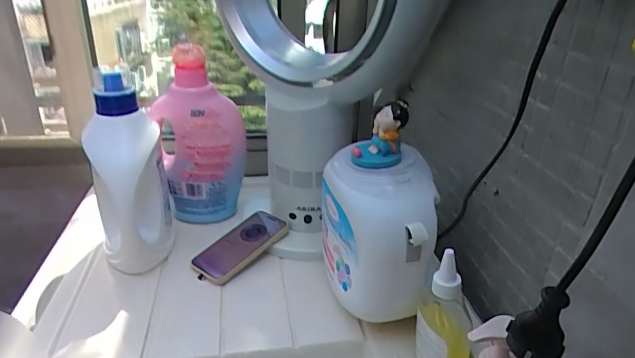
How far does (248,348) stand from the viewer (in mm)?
584

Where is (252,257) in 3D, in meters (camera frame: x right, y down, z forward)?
(-0.104, 0.124, 0.736)

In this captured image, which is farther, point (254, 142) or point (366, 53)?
point (254, 142)

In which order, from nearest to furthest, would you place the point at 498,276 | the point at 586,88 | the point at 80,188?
the point at 586,88 → the point at 498,276 → the point at 80,188

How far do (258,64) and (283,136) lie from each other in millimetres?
130

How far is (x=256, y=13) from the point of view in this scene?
0.589m

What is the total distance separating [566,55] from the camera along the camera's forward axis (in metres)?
0.474

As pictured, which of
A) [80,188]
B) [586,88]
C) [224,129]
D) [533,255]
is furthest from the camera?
[80,188]

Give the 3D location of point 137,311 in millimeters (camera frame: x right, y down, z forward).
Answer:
(-273, 201, 703)

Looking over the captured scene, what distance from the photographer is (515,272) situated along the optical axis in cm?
52.4

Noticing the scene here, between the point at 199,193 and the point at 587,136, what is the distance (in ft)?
1.844

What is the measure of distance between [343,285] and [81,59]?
532 mm

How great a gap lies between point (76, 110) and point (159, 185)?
9.59 inches

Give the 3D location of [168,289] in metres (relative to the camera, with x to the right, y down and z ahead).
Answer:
(-0.219, 0.162, 0.683)

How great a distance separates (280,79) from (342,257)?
260 mm

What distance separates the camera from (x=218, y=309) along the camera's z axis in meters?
0.640

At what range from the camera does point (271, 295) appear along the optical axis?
2.178ft

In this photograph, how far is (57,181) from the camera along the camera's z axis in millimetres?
860

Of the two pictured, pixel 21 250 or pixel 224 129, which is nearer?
pixel 224 129

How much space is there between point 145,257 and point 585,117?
579 millimetres

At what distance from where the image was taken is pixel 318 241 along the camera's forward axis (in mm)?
747

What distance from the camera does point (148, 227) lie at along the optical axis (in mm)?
651

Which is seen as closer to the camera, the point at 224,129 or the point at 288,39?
the point at 288,39
